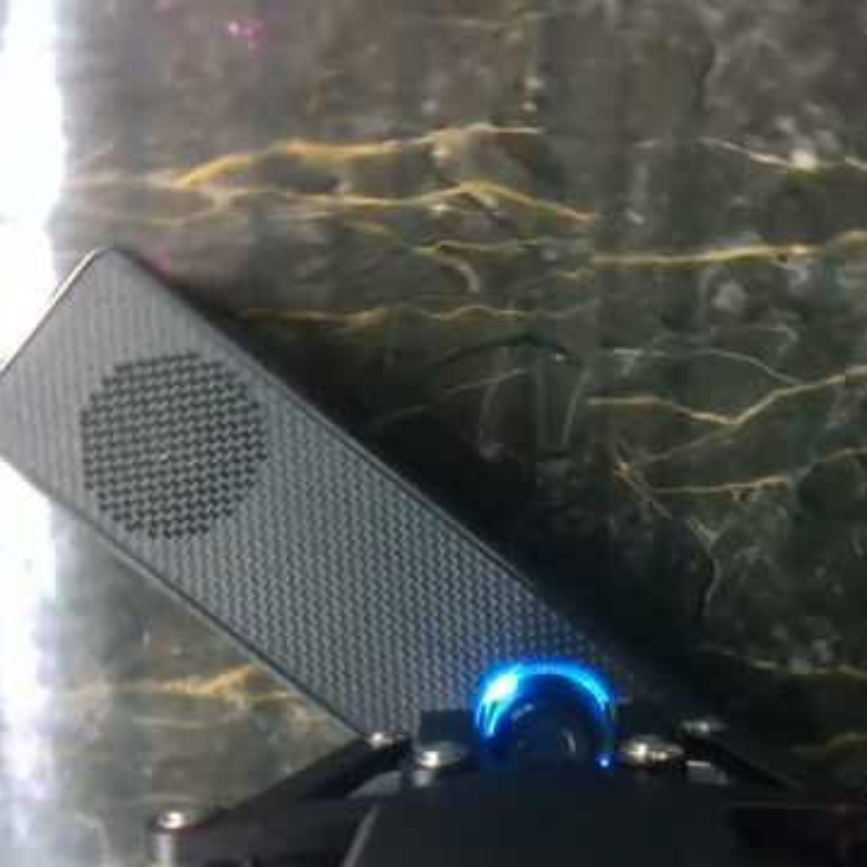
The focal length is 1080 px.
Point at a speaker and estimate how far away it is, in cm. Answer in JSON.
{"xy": [136, 413], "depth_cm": 25.6}
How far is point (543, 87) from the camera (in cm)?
30.3
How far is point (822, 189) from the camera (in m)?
0.30
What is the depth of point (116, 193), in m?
0.31
